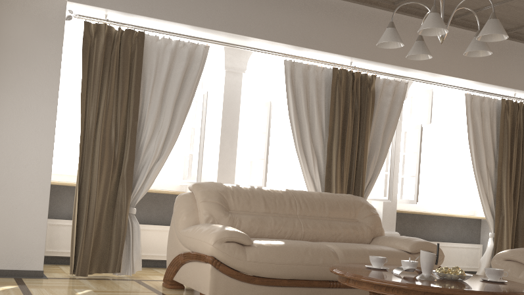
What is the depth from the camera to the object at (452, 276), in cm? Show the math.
Edges: (432, 272), (472, 276)
True span parallel to the image plane: about 23.5 cm
Span in pixels = sqrt((472 - 432)^2 + (276 - 272)^2) = 40 px
Focal length: about 580 px
Distance = focal length * true span / span in pixels = 580 * 23.5 / 40 = 340.8 cm
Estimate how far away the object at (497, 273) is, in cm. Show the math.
Edges: (484, 272), (507, 275)
True span parallel to the image plane: about 13.6 cm
Span in pixels = sqrt((507 - 484)^2 + (275 - 272)^2) = 23 px
Distance = focal length * true span / span in pixels = 580 * 13.6 / 23 = 343.0 cm
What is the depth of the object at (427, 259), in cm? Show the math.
Edges: (438, 243), (418, 278)
True span parallel to the image plane: about 23.0 cm
Span in pixels = sqrt((438 - 418)^2 + (278 - 243)^2) = 40 px
Distance = focal length * true span / span in pixels = 580 * 23.0 / 40 = 333.5 cm
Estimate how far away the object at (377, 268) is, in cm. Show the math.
Edges: (364, 266), (387, 270)
True span parallel to the image plane: about 15.1 cm
Span in pixels = sqrt((387 - 364)^2 + (270 - 266)^2) = 23 px
Distance = focal length * true span / span in pixels = 580 * 15.1 / 23 = 380.8 cm
